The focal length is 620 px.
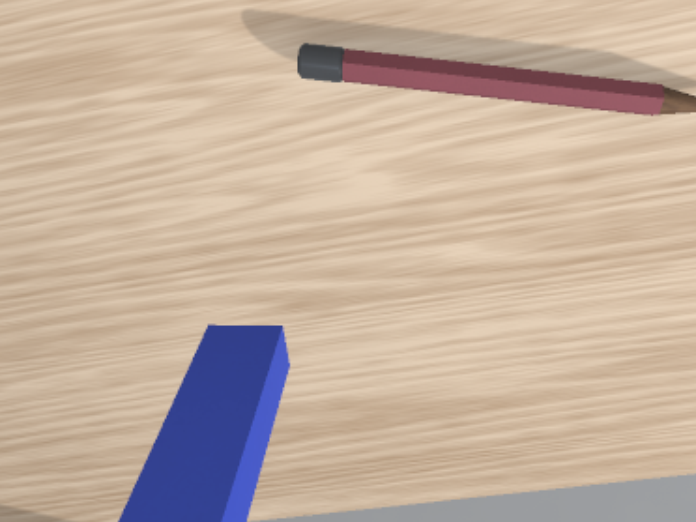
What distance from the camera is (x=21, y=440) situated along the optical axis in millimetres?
343

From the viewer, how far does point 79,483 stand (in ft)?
1.189

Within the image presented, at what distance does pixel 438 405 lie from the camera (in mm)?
289

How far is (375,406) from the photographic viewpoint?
0.967ft

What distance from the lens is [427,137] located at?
20.3 centimetres

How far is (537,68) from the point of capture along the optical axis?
0.594 feet

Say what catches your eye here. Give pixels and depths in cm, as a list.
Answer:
- pencil (494, 81): 17.6 cm

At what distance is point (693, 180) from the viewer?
197 mm
